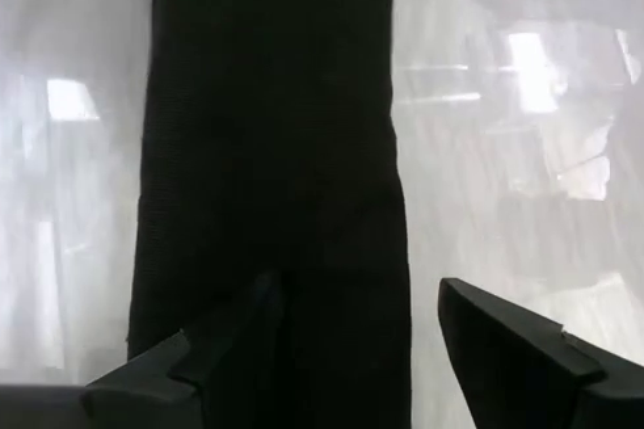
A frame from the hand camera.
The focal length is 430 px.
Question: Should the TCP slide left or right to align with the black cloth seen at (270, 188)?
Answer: Left.

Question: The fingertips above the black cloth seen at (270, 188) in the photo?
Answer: No.

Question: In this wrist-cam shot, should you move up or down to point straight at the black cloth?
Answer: Up.

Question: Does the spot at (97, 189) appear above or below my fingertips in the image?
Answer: Above.

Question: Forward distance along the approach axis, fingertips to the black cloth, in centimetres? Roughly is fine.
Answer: 1cm.

